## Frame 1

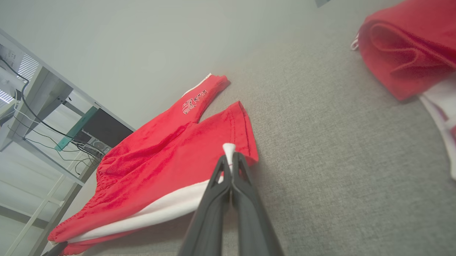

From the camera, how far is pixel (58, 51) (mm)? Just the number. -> 735
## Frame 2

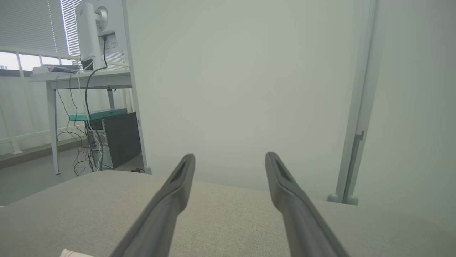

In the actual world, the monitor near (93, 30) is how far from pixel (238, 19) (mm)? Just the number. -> 986
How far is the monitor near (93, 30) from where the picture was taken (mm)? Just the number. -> 1055
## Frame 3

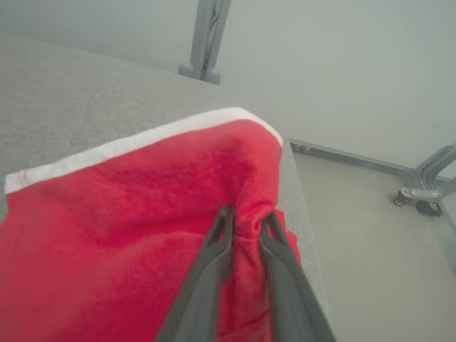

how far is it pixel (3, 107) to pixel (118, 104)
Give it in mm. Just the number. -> 116
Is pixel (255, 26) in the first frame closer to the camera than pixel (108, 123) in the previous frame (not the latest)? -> Yep
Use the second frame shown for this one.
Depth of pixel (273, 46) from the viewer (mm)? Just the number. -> 655
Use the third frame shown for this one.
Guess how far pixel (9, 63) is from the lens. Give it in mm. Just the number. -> 311
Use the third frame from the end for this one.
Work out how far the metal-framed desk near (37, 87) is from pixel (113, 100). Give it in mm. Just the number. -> 442
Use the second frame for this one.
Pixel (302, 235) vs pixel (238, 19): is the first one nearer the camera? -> Yep
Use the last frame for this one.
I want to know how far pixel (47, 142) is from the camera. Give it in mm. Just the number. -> 248
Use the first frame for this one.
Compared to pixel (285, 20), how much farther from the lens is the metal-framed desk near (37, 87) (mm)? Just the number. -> 287
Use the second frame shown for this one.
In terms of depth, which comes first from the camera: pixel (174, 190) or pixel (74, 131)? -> pixel (174, 190)
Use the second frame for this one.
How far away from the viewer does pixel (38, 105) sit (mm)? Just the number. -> 1956
